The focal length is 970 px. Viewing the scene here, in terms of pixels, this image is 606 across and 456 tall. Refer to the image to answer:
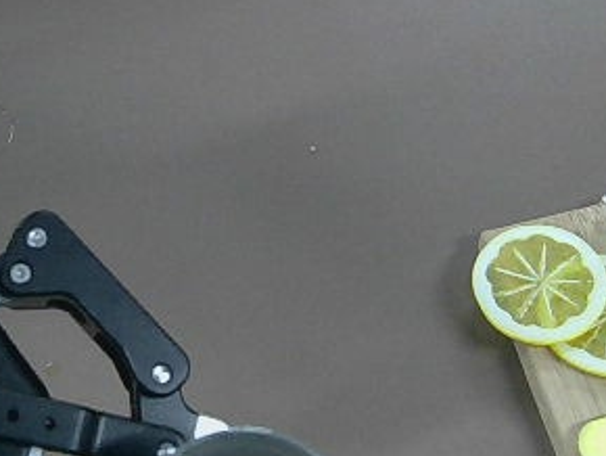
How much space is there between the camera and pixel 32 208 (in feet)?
1.701

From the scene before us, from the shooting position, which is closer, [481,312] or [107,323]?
[107,323]

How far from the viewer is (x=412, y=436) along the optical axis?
0.454 meters

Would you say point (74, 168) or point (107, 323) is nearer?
point (107, 323)

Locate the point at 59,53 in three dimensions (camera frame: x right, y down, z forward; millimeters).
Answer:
(-146, -105, 566)

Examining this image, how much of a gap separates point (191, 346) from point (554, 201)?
19.5cm

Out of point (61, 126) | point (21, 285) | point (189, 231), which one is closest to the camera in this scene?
point (21, 285)

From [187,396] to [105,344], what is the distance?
0.724ft

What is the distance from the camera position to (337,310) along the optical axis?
48.3cm

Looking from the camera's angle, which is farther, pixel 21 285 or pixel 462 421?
pixel 462 421

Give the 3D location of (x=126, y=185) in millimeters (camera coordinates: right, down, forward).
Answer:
(-96, -23, 522)

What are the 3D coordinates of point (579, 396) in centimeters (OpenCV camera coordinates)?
(11.8, 7.2, 44.1)

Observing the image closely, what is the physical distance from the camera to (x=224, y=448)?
218mm

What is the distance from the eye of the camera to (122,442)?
235mm

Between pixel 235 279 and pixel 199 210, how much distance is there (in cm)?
4.5

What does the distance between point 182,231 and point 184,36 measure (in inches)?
5.10

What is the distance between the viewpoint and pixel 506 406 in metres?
0.459

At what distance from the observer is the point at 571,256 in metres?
0.463

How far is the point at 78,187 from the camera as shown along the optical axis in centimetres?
52.3

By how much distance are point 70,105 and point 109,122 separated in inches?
1.11

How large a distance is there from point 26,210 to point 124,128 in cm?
7.2

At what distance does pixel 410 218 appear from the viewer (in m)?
0.504

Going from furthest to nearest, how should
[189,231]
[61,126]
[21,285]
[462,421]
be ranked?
[61,126] → [189,231] → [462,421] → [21,285]
